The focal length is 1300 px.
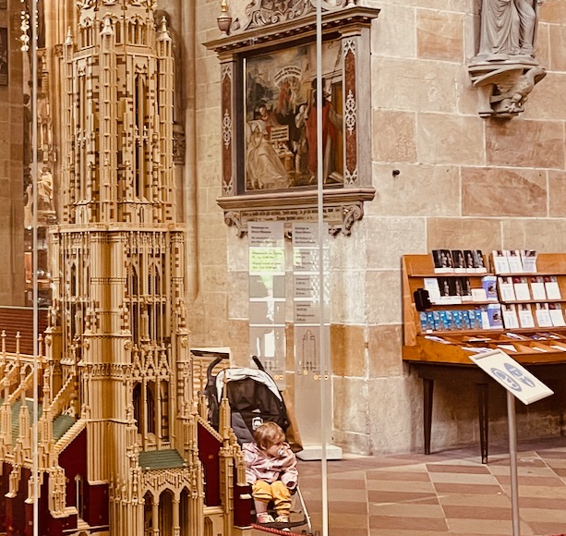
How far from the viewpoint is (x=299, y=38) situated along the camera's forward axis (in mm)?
12043

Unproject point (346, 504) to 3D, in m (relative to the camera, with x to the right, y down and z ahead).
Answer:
(0.44, 1.64, 9.21)

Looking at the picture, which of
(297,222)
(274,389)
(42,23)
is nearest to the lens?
(42,23)

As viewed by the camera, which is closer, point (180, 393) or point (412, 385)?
point (180, 393)

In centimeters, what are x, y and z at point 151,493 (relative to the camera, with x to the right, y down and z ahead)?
(-40, 68, 394)

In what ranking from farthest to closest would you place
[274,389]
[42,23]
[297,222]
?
[297,222] → [274,389] → [42,23]

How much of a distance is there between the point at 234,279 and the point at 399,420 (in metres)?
6.99

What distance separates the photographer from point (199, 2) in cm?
613

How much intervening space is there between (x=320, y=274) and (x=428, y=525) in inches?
164

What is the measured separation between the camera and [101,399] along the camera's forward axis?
4033 mm

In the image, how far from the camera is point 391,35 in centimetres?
1195

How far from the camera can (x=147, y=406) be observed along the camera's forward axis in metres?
4.10

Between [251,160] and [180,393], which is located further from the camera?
[251,160]

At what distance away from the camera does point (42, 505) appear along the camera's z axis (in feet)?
12.5

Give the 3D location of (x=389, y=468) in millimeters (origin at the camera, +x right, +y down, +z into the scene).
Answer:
(880, 1664, 11017)

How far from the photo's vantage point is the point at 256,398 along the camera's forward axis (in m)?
8.37

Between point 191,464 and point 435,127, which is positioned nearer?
point 191,464

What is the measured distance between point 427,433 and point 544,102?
145 inches

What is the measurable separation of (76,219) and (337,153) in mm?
8079

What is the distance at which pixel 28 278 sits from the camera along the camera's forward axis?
3876mm

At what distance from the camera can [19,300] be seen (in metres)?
3.93

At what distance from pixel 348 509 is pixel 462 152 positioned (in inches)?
180

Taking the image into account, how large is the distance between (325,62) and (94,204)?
27.0 ft
